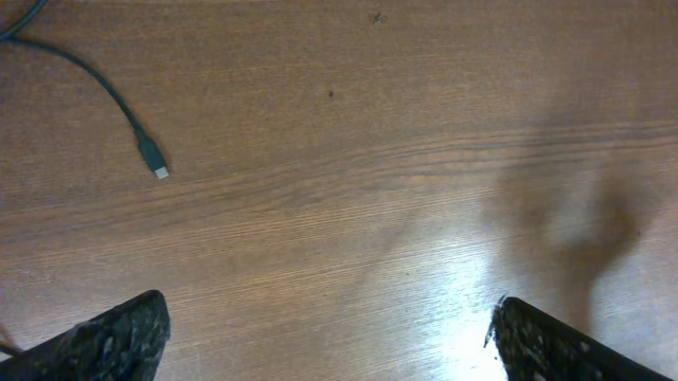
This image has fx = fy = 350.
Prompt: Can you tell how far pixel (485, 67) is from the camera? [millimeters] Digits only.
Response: 324

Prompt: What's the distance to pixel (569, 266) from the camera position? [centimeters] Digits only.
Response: 35.9

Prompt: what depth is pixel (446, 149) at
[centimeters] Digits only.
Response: 32.0

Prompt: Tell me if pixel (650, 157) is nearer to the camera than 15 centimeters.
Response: No.

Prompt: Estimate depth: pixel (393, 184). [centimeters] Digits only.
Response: 31.2

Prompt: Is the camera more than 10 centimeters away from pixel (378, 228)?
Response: Yes.

